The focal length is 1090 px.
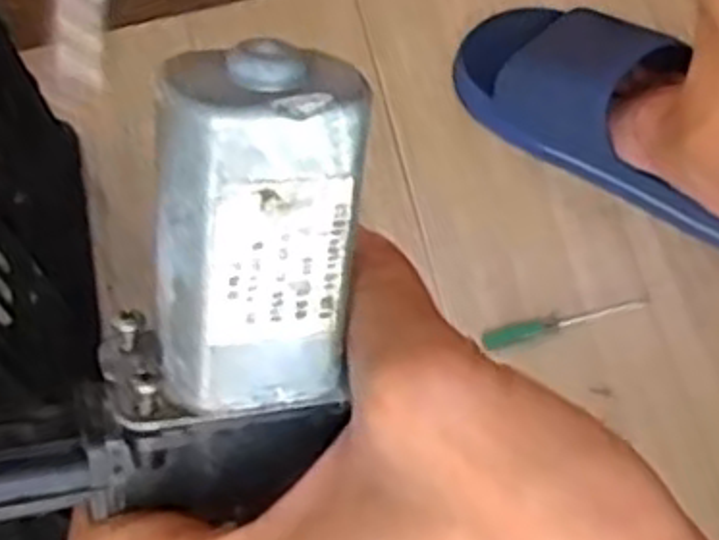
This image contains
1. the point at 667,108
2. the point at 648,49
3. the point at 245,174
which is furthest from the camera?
the point at 648,49

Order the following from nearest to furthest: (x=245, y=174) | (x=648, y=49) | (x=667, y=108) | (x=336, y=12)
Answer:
(x=245, y=174) < (x=667, y=108) < (x=648, y=49) < (x=336, y=12)

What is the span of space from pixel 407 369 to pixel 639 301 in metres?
0.573

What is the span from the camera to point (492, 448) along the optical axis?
199mm

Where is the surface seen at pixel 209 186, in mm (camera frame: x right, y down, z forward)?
(-26, -14, 188)

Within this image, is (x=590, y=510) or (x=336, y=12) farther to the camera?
(x=336, y=12)

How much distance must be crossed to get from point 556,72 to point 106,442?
59.2cm

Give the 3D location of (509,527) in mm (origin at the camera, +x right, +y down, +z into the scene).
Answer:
(27, 46, 195)

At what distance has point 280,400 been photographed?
0.218 m

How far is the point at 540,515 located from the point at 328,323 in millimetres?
54

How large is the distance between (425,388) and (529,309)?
0.552 meters

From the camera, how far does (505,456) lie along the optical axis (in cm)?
19.9

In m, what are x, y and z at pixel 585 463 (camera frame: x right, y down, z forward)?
(0.042, 0.036, 0.199)

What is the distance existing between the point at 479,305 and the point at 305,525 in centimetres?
54.5

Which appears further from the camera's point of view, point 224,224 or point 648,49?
point 648,49

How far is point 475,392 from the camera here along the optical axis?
20.2 cm

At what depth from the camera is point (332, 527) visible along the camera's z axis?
0.672ft

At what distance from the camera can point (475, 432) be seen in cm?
20.0

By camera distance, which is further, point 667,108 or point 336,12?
point 336,12

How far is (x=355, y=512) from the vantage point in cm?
20.4

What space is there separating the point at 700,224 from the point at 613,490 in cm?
57.8

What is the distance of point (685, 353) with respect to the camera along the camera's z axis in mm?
738

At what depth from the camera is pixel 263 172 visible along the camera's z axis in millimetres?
189
